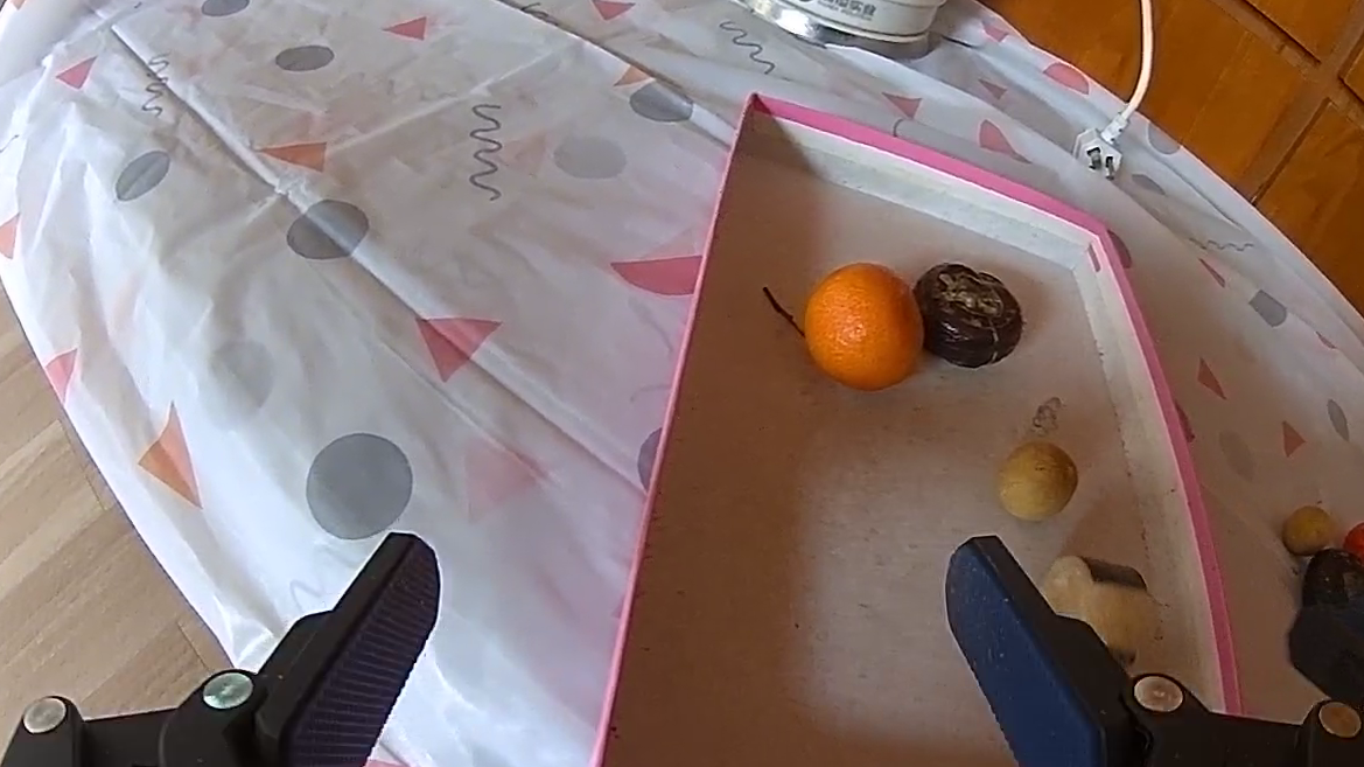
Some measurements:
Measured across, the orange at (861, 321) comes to 1.4 inches.
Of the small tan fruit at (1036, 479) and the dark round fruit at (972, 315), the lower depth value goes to the small tan fruit.
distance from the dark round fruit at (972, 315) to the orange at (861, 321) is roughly 2.3 inches
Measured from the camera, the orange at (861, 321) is 8.3 inches away.
